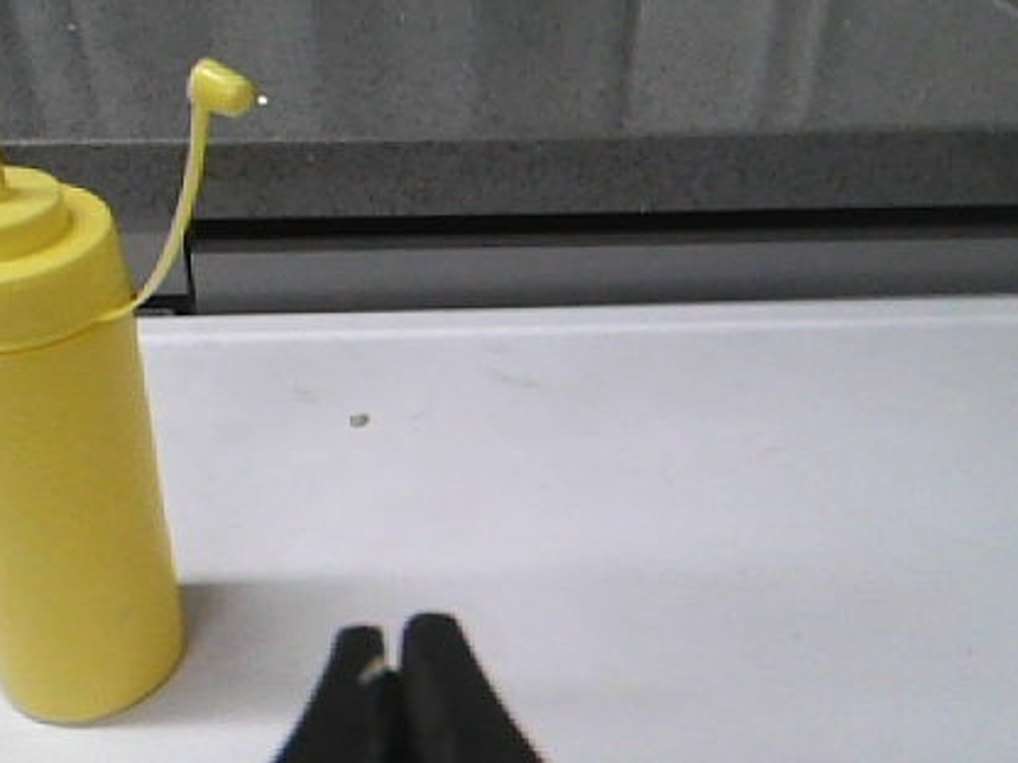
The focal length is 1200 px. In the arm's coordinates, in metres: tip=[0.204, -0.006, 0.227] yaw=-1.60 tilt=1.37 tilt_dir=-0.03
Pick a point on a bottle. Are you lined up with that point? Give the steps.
Bottle: at (40, 458)
Where the gripper would land if lowered vertically: below the image
Error right in the image ≈ -0.103 m
Error up in the image ≈ 0.182 m
Image right, in the arm's axes = (cos(yaw), sin(yaw)) = (cos(-1.60), sin(-1.60)) = (-0.029, -1.000)
Image up, in the arm's axes = (-sin(yaw), cos(yaw)) = (1.000, -0.029)
Move = error right × image right + error up × image up = -0.103 × (-0.029, -1.000) + 0.182 × (1.000, -0.029) = (0.185, 0.098) m
Target = tip + move = (0.204, -0.006) + (0.185, 0.098) = (0.389, 0.092) m
Length of the move = √(0.185² + 0.098²) = 0.209 m
Lined up (within 0.02 m)? 0.209 ≥ 0.02, so no
